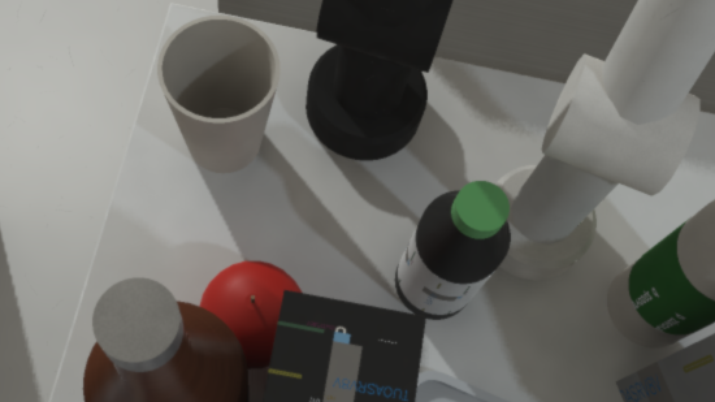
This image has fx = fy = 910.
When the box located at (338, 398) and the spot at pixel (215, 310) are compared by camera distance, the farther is the spot at pixel (215, 310).
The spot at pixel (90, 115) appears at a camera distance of 142.6 centimeters.
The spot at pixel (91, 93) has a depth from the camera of 144.0 centimeters.
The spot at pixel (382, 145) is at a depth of 64.7 centimeters.
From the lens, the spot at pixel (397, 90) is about 61.7 centimeters away.
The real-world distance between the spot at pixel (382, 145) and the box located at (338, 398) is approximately 27.5 centimeters.
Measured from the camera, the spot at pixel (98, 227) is 136.0 centimeters away.
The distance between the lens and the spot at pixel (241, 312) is 55.7 centimeters.
